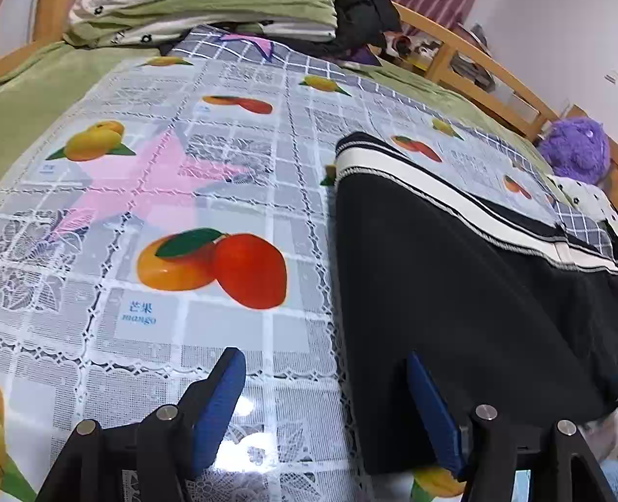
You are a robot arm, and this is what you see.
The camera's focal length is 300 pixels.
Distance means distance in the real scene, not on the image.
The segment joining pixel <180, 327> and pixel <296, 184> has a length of 5.8 inches.
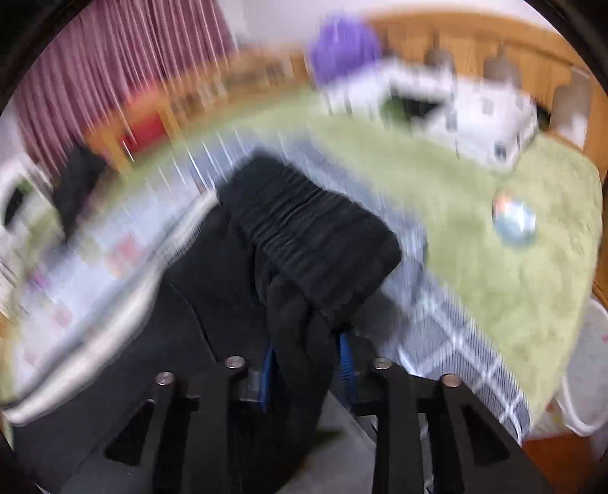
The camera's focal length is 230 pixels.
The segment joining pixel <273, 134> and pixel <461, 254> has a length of 22.5 inches.
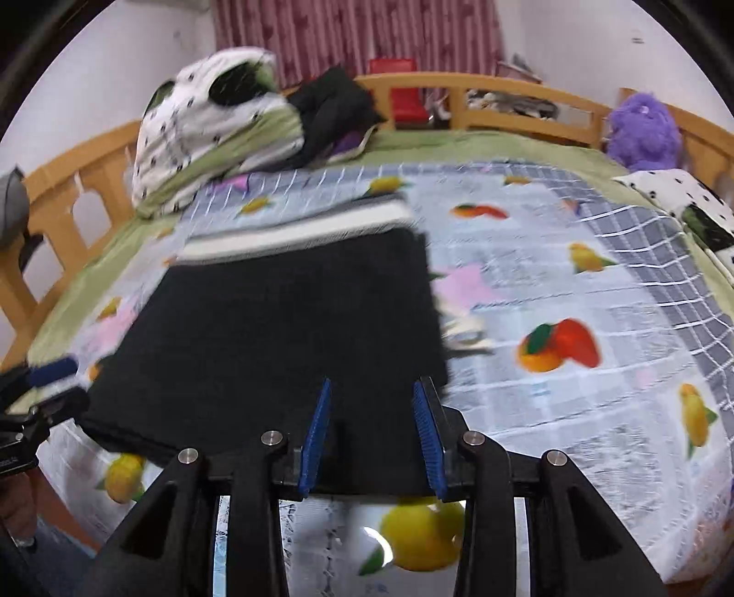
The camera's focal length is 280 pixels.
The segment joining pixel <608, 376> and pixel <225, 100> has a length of 34.9 inches.
